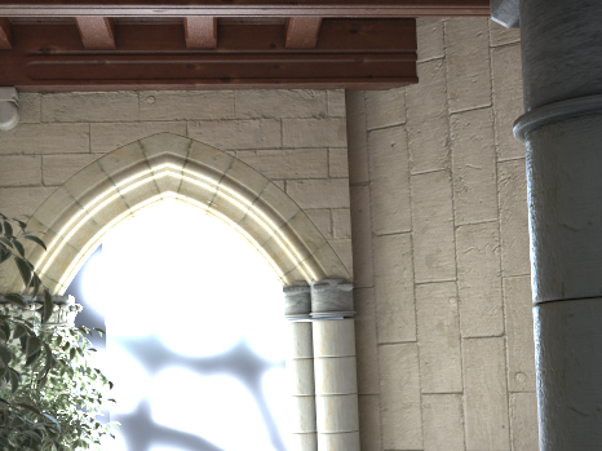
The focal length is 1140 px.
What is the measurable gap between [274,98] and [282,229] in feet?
2.63

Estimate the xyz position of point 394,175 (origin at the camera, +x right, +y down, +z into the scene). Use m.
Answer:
(0.59, -0.31, 7.18)

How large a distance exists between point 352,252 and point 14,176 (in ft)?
6.86

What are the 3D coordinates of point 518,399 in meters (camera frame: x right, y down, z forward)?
(1.26, 1.00, 6.48)

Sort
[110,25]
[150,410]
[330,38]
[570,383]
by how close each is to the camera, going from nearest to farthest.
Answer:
[570,383] < [110,25] < [330,38] < [150,410]

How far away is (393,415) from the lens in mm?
7055

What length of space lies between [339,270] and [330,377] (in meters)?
0.66

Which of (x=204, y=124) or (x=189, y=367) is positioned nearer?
(x=204, y=124)

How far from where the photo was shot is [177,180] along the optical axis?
23.7 feet

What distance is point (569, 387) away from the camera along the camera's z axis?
4.64 ft

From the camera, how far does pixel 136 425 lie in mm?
8694

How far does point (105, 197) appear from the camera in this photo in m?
7.09

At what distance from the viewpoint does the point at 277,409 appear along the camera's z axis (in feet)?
28.8

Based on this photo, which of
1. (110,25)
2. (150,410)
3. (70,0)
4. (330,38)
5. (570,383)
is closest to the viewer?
(570,383)

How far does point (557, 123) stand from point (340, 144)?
225 inches

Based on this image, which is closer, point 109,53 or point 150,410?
point 109,53

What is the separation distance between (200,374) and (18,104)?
2669 mm

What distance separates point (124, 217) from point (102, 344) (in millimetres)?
1854

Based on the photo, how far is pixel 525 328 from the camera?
650cm

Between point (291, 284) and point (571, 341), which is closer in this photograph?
point (571, 341)

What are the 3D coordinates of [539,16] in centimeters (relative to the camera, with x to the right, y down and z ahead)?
(31, -27, 149)

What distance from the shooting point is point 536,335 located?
1493mm

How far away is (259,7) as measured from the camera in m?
5.58
